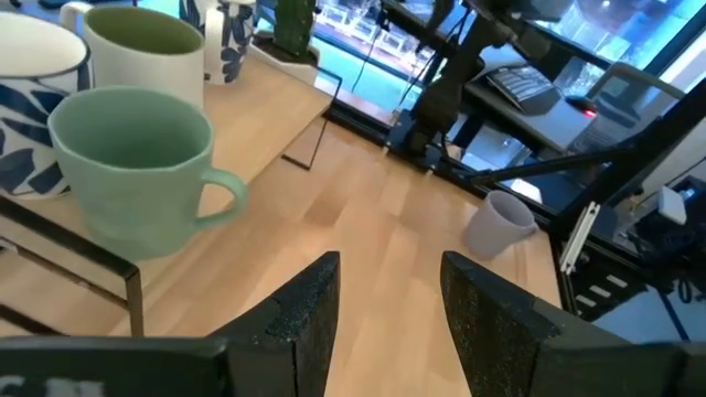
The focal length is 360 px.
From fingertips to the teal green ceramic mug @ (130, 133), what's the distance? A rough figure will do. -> 23 cm
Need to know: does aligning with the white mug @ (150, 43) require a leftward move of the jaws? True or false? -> True
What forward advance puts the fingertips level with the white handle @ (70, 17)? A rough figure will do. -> 26 cm
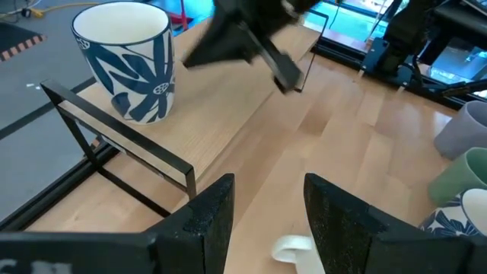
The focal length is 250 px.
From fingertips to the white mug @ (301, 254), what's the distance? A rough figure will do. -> 24 cm
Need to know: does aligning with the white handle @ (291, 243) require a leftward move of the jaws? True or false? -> False
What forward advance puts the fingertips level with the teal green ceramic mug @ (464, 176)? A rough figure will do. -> 24 cm
